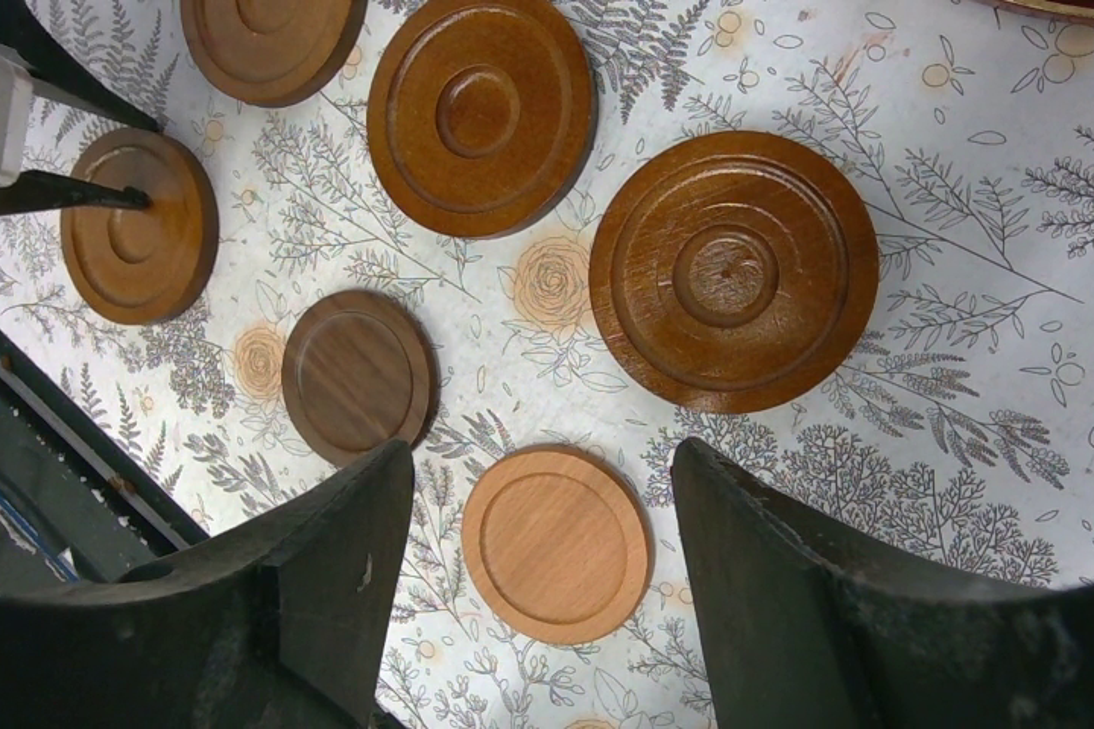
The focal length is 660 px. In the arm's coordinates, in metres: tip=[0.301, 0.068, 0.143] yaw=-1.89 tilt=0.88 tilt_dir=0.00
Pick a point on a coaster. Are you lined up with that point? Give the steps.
Coaster: pixel (734, 261)
Where the gripper would land if lowered vertically: (655, 400)
Offset right in the image ≈ 0.030 m
Offset up in the image ≈ 0.055 m
Image right, in the arm's axes = (cos(yaw), sin(yaw)) = (cos(-1.89), sin(-1.89)) = (-0.314, -0.949)
Image up, in the arm's axes = (-sin(yaw), cos(yaw)) = (0.949, -0.314)
Move = offset right × image right + offset up × image up = 0.030 × (-0.314, -0.949) + 0.055 × (0.949, -0.314) = (0.043, -0.046) m
Goal = tip + move = (0.301, 0.068) + (0.043, -0.046) = (0.344, 0.022) m
Length of the move = √(0.043² + (-0.046)²) = 0.063 m
Lined up (within 0.02 m)? 0.063 ≥ 0.02, so no
